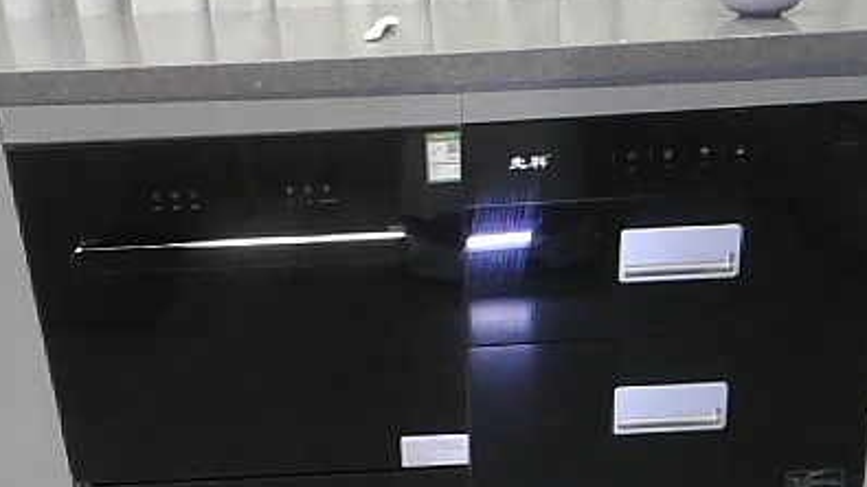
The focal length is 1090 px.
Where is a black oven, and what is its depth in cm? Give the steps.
Position in the image: (253, 312)
Opposite edges: (47, 346), (463, 326)
Apparent size = √((463 − 47)² + (346 − 326)²) = 416 px
Actual size ≈ 57.1 cm
Distance from the camera = focal length × actual size ÷ apparent size = 1090 × 57.1 ÷ 416 = 149.6 cm
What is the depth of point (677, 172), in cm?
142.2
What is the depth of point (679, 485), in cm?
163.1
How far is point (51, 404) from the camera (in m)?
1.538
